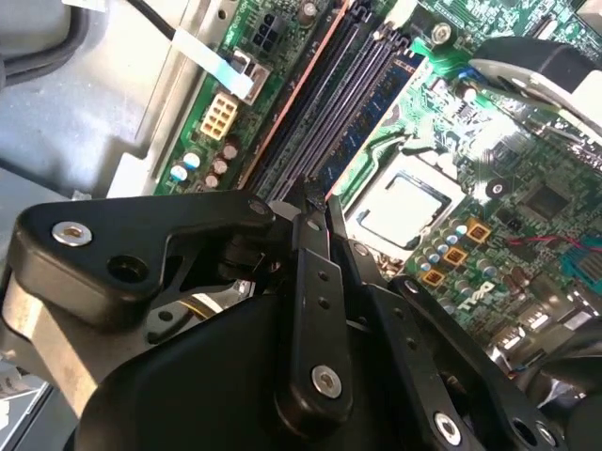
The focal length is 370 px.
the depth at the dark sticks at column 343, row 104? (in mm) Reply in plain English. The estimated depth of the dark sticks at column 343, row 104 from the camera is 168mm.
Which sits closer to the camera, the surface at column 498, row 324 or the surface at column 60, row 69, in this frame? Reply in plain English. Comparing the surface at column 498, row 324 with the surface at column 60, row 69, the nearer to the camera is the surface at column 60, row 69.
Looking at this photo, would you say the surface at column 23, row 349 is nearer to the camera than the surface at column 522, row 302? Yes
